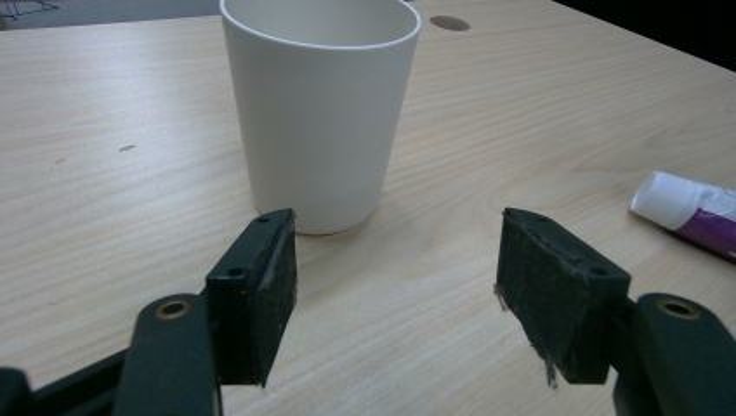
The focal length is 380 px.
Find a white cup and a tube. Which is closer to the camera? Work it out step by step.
White cup: pixel (320, 52), depth ≈ 11.7 cm
Tube: pixel (688, 205), depth ≈ 20.7 cm
Comparison: 11.7 < 20.7
Closer to the camera: white cup
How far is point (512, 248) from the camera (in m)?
0.095
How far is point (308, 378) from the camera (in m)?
0.140
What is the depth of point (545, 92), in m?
0.339
